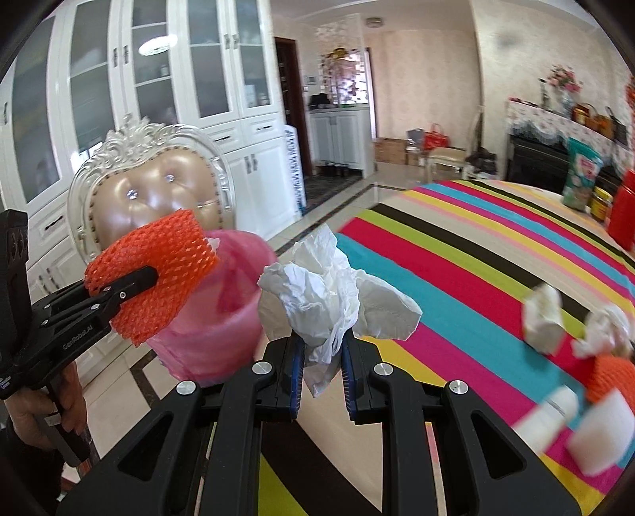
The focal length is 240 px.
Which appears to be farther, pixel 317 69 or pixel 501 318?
pixel 317 69

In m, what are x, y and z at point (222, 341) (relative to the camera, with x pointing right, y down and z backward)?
(-0.109, 0.089, -0.251)

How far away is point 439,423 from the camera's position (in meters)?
0.060

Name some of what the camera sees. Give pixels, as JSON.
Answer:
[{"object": "white foam block", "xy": [599, 436]}, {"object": "crumpled white tissue", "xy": [329, 293]}]

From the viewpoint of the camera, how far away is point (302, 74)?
8.617ft

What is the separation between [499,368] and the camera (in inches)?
7.30

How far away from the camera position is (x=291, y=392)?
7.0 cm

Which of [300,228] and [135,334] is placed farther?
[300,228]

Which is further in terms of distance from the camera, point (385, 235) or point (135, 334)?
point (385, 235)

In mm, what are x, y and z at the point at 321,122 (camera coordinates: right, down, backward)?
(28, -1909, -2974)

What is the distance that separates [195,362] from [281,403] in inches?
9.76

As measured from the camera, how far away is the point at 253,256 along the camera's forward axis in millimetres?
400

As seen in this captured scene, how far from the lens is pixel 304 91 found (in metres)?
2.780

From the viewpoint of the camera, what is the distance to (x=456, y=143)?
310.1 centimetres

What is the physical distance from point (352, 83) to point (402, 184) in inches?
62.81

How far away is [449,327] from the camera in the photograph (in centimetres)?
24.3

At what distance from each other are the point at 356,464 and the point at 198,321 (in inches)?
16.45

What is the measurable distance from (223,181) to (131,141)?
0.343 meters
